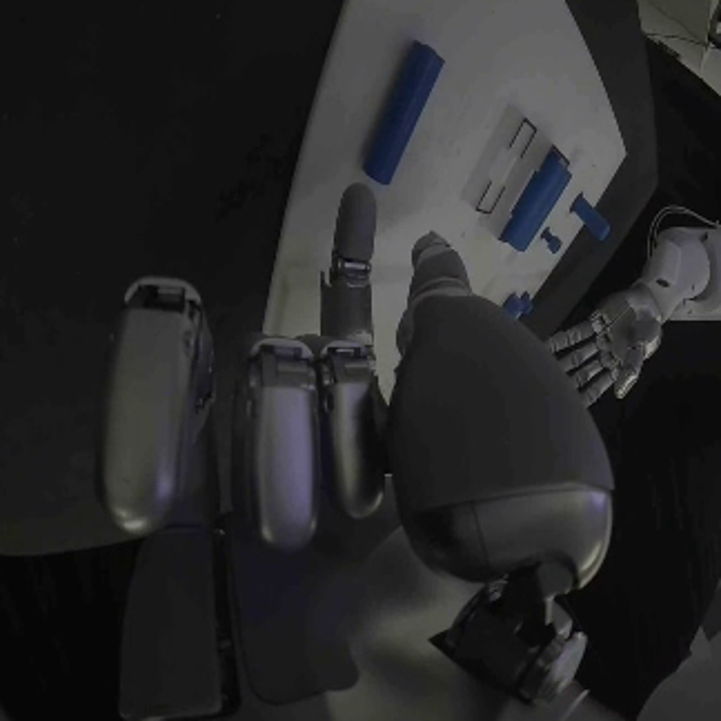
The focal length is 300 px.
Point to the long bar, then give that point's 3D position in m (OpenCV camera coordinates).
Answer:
(410, 110), at (0.020, -0.080, 0.100)

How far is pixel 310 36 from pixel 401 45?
3.8cm

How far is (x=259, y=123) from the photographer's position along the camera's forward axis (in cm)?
9.7

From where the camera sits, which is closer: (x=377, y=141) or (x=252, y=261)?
(x=377, y=141)

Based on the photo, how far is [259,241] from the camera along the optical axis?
134 millimetres

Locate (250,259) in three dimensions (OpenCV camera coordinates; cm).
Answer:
(-5.5, -3.9, 13.8)

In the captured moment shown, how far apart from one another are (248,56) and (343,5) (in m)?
0.038

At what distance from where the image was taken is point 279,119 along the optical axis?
3.89 inches

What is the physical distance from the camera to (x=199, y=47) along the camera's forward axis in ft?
0.226

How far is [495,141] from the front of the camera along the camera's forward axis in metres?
0.150

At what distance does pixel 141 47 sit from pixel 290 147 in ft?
0.219

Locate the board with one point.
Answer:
(497, 21)

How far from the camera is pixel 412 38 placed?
91 millimetres

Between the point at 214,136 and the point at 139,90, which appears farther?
the point at 214,136

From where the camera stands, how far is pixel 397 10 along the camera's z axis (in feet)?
0.264

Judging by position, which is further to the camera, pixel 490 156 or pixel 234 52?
pixel 490 156

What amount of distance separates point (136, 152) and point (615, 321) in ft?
1.684

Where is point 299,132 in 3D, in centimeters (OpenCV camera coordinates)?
(-2.6, -7.4, 10.5)

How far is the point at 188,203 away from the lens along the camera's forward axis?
106mm
